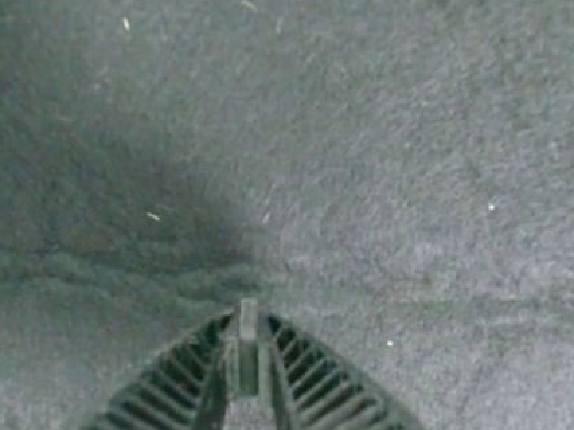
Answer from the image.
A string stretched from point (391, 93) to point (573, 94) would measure 3.6 centimetres.
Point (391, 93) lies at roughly 12.2 centimetres from the camera.
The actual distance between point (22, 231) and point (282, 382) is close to 6.6 centimetres.
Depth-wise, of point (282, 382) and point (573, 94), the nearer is point (282, 382).
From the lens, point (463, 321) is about 12.6 centimetres away.
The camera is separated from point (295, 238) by 12.6 centimetres.
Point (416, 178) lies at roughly 12.4 centimetres from the camera.
